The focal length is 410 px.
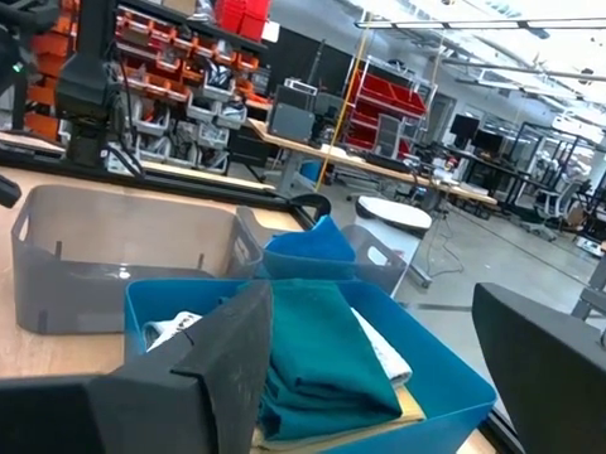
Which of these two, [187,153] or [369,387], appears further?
[187,153]

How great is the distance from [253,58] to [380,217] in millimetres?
1093

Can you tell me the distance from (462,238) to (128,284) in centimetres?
473.9

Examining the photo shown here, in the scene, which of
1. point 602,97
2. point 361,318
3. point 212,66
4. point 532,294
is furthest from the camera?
point 602,97

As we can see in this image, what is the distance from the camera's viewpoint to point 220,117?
2225 mm

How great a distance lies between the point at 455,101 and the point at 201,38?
3922 mm

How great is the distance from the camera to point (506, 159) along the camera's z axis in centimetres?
522.9

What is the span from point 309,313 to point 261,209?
0.474 metres

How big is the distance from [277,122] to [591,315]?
7.567 ft

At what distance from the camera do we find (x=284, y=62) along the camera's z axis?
4.936 m

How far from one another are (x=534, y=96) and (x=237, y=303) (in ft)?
19.690

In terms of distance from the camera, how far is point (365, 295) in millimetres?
437

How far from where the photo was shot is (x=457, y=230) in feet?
16.076

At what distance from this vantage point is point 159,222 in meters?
0.467

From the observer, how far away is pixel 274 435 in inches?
9.39

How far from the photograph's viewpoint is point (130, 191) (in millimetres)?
692

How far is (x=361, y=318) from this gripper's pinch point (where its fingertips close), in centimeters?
30.2

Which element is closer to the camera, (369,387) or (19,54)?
(369,387)

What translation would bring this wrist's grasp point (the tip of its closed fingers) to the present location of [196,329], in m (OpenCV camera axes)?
(-0.040, 0.000, -0.030)

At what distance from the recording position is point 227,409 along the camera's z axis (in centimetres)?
7.3

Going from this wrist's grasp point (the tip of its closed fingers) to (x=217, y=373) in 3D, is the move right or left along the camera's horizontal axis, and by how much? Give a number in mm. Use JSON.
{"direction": "left", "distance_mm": 34}

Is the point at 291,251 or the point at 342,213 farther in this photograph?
the point at 342,213

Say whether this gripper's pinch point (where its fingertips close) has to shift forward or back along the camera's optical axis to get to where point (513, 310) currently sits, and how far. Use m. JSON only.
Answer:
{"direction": "back", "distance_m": 0.024}

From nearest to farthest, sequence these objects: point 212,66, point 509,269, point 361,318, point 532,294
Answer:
1. point 361,318
2. point 212,66
3. point 532,294
4. point 509,269

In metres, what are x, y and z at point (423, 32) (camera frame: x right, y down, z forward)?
(1.523, -2.457, 5.044)

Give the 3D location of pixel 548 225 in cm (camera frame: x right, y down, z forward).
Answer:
(340.7, -2.7, 538.1)

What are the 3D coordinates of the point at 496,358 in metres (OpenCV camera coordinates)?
(0.045, 0.031, 0.091)
